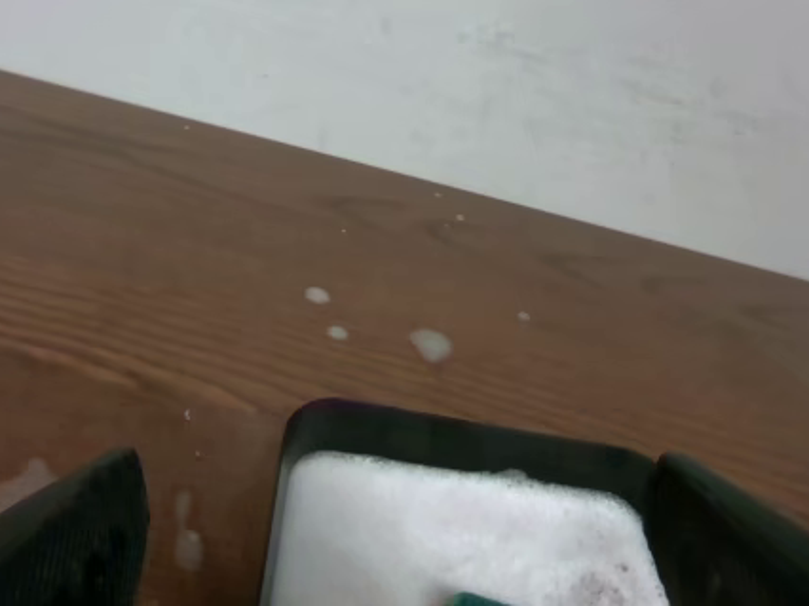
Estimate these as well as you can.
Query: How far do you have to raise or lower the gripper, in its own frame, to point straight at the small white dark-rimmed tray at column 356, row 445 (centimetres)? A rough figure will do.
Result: The gripper's vertical error to the small white dark-rimmed tray at column 356, row 445, expressed in its own frame, is 13 cm down.
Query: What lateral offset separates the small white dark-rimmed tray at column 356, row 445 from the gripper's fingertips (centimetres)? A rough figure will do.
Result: The left/right gap between the gripper fingers and the small white dark-rimmed tray at column 356, row 445 measures 2 cm left.
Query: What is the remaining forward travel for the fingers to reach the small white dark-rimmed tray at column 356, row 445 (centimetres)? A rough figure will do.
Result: Ignoring sideways offset, the small white dark-rimmed tray at column 356, row 445 is ahead of the fingertips along the approach axis by 15 cm.
